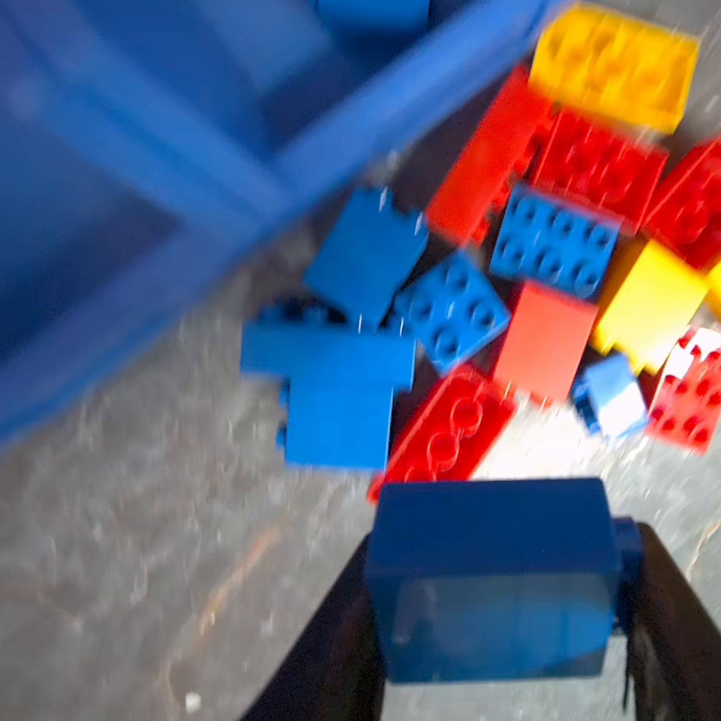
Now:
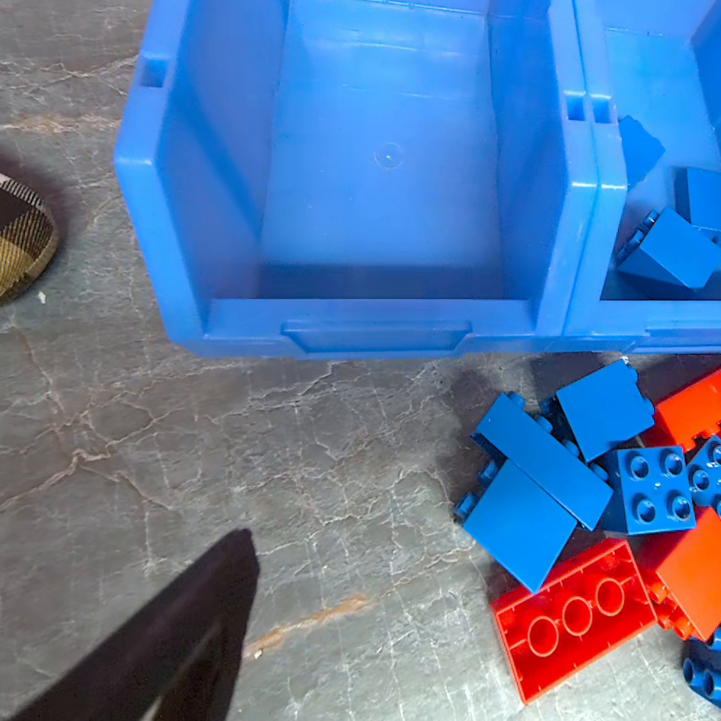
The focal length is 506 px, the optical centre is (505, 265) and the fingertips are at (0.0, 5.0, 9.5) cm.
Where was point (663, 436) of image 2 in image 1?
[442, 246]
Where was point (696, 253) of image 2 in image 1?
out of view
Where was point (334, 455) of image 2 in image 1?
[157, 452]
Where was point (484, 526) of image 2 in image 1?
[302, 450]
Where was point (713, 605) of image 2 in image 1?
[561, 370]
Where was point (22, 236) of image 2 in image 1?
out of view
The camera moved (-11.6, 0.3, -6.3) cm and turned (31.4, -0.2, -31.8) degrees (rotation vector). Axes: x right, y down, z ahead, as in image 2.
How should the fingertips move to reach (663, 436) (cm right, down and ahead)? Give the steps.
In image 1: (442, 246)
Lens distortion: small
Corrected for the turn = (442, 246) rotated by (-31.4, 0.2, 31.8) degrees = (376, 495)
Shift in x = 376 - 663 = -287 px
Pixels from centre = 376 - 505 = -129 px
Depth = (focal length * move right - pixels from centre * move ahead) / shift = (506 * (-11.6) - (-129) * (-6.3)) / (-287) = (-5869.6 - 812.7) / (-287) = -6682.3 / (-287) = 23.3 cm
Right of the camera: about 7.3 cm
Down from the camera: about 7.4 cm
From the fingertips = (right, down, depth) - fingertips = (7.3, 7.4, 23.3) - (0.0, 5.0, 9.5) = (7.3, 2.4, 13.8) cm
Would closing now pinch that exact spot? no
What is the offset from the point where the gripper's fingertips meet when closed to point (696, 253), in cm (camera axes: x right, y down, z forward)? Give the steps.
In image 1: out of view, so can't triangulate
Depth: about 27.0 cm
Right of the camera = (x - centre x) * depth / focal length = (696 - 505) * 27.0 / 506 = 10.2 cm
Down from the camera = (y - centre y) * depth / focal length = (253 - 265) * 27.0 / 506 = -0.6 cm
From the fingertips = (right, down, depth) - fingertips = (10.2, -0.6, 27.0) - (0.0, 5.0, 9.5) = (10.2, -5.6, 17.5) cm
Would closing now pinch that exact spot? no
